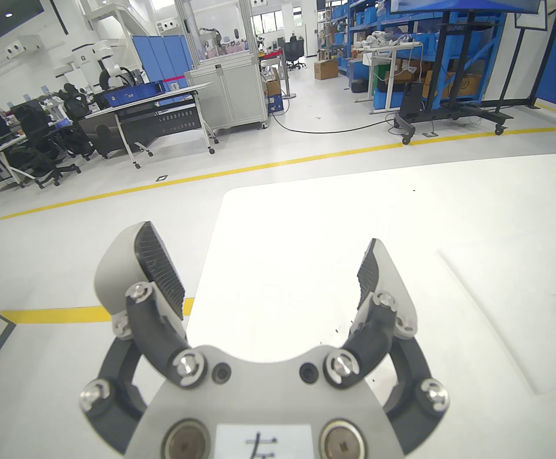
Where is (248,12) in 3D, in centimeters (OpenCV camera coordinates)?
(-23.7, -236.3, 211.3)

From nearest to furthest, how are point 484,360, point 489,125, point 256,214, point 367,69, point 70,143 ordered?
point 484,360 < point 256,214 < point 489,125 < point 367,69 < point 70,143

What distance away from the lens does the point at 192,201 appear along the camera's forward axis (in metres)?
1.87

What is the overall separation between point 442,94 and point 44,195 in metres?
5.07

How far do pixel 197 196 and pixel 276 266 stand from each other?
1742mm

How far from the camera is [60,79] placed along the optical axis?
3276mm

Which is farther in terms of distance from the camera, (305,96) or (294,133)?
(305,96)

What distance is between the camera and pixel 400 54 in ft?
7.01

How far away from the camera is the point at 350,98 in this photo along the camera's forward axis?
3080 mm

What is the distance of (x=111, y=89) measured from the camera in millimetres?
2803

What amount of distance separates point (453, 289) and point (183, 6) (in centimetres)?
341.2

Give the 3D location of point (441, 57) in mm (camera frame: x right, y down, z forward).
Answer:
(1411, -1415, 1550)

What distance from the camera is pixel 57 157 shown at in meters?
3.48

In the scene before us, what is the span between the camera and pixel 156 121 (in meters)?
2.54

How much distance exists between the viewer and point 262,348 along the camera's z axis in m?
0.26

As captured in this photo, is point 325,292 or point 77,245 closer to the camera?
point 325,292

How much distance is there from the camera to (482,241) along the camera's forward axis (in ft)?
1.01

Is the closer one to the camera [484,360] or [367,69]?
[484,360]

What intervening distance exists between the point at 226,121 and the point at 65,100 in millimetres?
2483

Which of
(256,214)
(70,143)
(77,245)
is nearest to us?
(256,214)

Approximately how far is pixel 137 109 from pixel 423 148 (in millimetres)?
3159

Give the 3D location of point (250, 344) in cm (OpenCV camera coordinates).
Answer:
(-2.6, 15.0, 27.0)

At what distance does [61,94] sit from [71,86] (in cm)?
18.6
